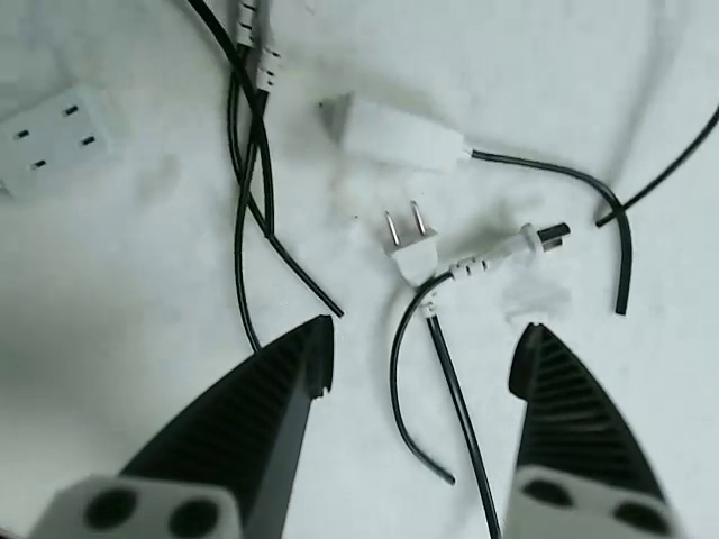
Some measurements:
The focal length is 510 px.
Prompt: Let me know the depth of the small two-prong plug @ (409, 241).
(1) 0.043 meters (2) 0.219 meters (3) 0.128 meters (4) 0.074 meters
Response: (2) 0.219 meters

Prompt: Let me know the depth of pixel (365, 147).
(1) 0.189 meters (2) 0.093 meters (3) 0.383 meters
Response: (1) 0.189 meters

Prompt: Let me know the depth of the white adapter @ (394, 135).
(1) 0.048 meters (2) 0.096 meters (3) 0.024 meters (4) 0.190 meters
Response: (4) 0.190 meters

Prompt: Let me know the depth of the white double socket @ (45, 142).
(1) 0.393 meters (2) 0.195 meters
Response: (2) 0.195 meters

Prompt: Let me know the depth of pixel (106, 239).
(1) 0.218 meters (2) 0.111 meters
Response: (1) 0.218 meters

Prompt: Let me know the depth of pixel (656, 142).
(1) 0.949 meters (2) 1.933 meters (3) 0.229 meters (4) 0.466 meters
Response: (3) 0.229 meters

